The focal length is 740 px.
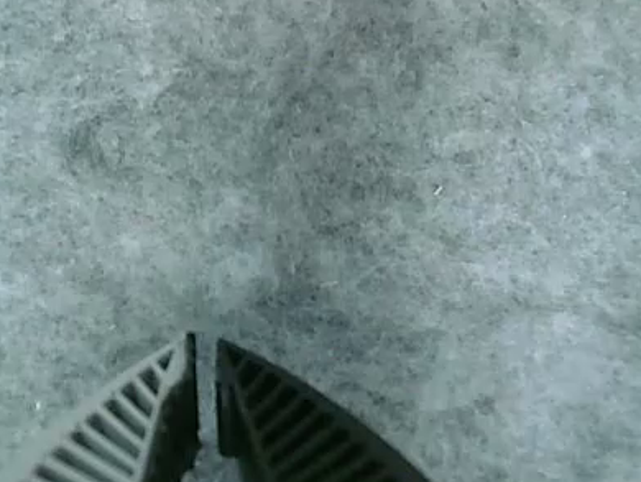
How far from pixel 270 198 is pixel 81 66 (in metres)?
0.052

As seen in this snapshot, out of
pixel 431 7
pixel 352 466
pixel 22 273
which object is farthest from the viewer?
pixel 431 7

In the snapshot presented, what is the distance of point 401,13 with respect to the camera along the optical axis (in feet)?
0.613

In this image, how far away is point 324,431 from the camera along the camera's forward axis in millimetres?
104

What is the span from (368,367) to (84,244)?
68 millimetres

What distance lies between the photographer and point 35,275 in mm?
155

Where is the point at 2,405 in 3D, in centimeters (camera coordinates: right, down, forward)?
(-6.5, 3.3, 14.7)

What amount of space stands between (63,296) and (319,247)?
0.057 meters

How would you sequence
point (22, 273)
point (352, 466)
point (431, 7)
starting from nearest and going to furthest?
1. point (352, 466)
2. point (22, 273)
3. point (431, 7)

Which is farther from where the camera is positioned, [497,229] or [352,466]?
[497,229]

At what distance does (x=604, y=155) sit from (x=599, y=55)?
27 millimetres

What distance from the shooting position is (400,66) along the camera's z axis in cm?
18.3

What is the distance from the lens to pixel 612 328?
0.581ft

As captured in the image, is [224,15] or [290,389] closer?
[290,389]

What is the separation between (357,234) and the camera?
171 mm

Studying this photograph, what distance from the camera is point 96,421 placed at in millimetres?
107

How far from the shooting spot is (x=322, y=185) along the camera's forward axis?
0.567 feet

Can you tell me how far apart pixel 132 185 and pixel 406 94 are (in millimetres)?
69

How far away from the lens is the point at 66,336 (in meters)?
0.153

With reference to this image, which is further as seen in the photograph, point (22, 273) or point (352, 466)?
point (22, 273)

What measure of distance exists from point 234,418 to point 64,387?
0.162 feet

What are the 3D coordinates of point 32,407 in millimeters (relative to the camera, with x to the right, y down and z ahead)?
(-59, 34, 148)

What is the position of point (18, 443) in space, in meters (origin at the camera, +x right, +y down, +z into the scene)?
(-0.060, 0.040, 0.145)
